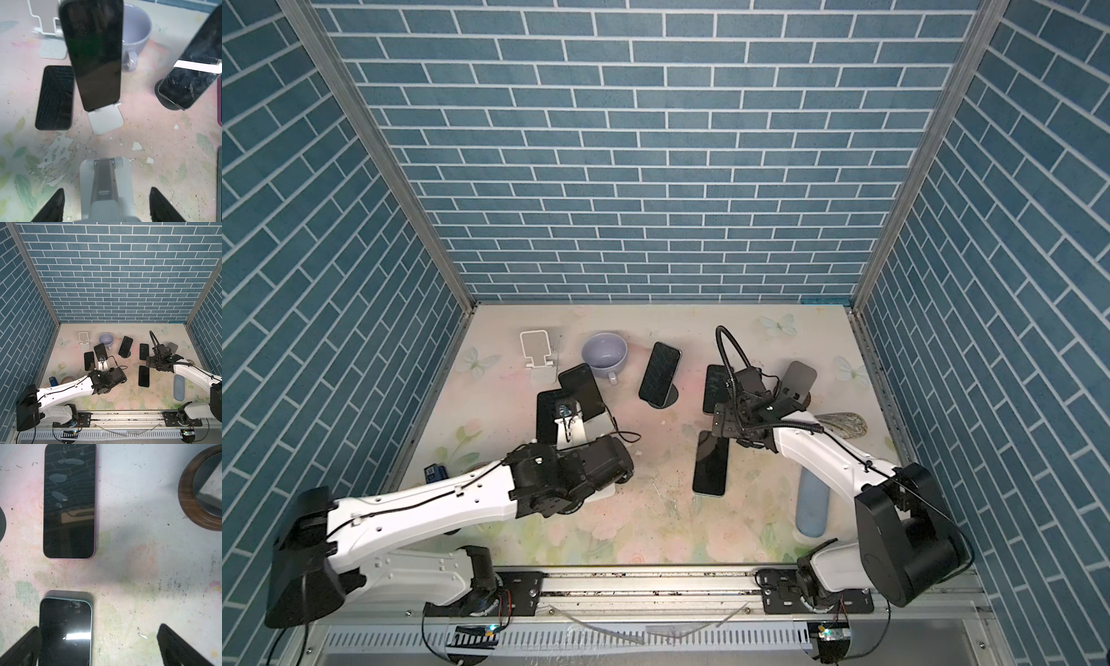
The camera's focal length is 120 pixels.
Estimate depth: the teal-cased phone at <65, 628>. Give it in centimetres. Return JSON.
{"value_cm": 15.3}
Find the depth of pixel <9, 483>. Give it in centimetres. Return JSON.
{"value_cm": 17.3}
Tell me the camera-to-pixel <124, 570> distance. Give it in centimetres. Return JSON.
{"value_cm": 16.3}
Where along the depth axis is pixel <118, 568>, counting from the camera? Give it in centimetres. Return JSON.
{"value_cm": 16.4}
